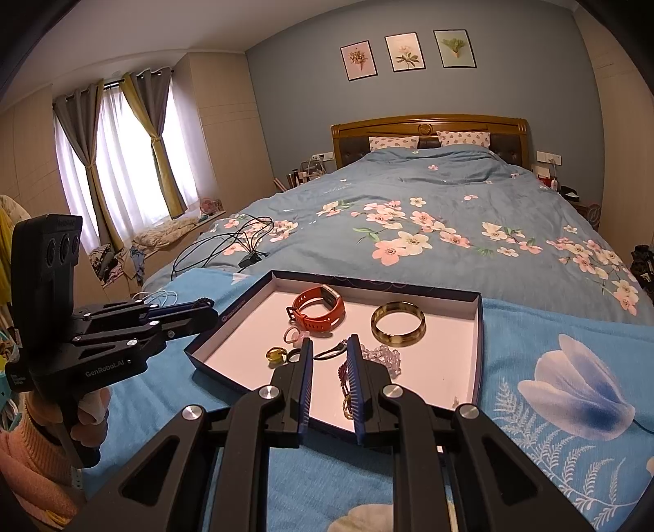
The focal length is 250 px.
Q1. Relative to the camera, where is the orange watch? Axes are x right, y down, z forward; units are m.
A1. (-0.006, 0.046, 0.284)

